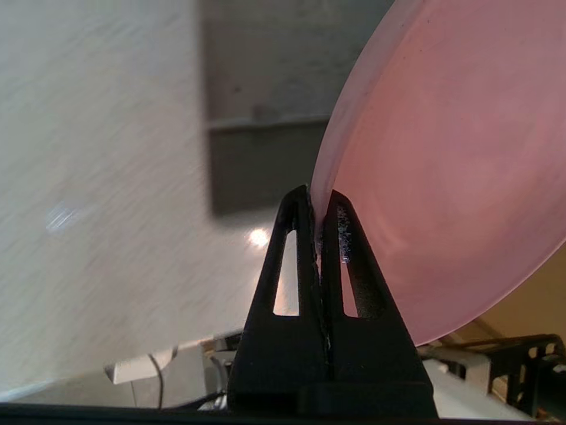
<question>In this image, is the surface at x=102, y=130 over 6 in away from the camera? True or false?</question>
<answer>true</answer>
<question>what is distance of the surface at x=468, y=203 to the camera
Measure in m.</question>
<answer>0.214 m</answer>
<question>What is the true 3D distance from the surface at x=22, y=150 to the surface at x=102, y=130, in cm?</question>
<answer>4.3 cm</answer>
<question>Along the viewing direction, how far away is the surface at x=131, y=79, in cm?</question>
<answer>21.6 cm</answer>
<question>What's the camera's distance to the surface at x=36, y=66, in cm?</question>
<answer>19.4 cm</answer>
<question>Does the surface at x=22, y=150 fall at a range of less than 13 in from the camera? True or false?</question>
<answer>true</answer>
